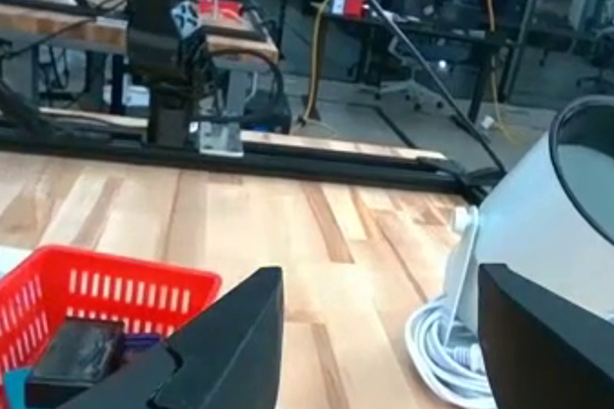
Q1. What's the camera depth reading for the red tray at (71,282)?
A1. 0.363 m

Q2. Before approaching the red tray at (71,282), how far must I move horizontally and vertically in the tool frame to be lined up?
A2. Left 0.174 m / down 0.121 m

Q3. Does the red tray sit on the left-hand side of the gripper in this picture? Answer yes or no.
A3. Yes

